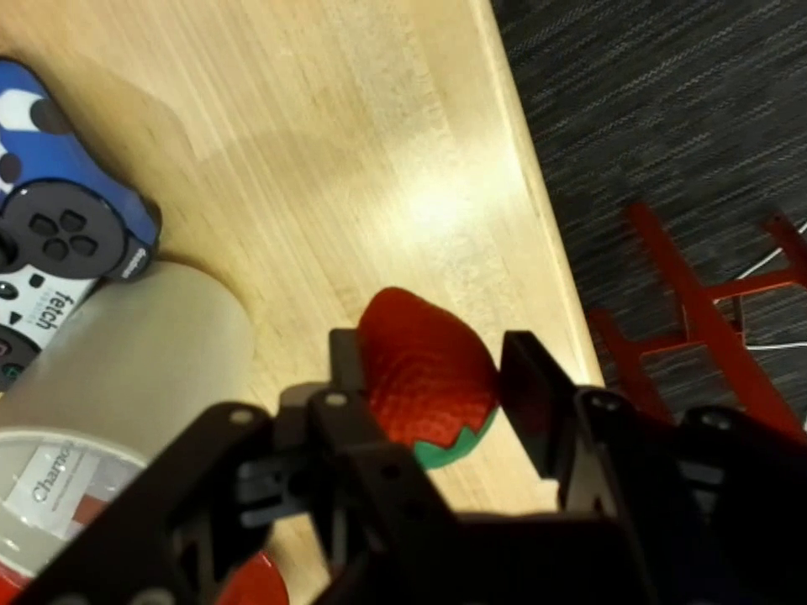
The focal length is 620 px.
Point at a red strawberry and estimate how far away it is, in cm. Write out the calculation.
Pixel: (428, 364)
Endpoints: (358, 327), (486, 426)
Apparent size = sqrt((486 - 358)^2 + (426 - 327)^2) = 162 px
Real size: about 4.4 cm
Distance = focal length * real size / apparent size = 620 * 4.4 / 162 = 16.8 cm
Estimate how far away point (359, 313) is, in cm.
29.7
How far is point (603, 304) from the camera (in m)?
1.478
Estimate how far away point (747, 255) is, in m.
1.365
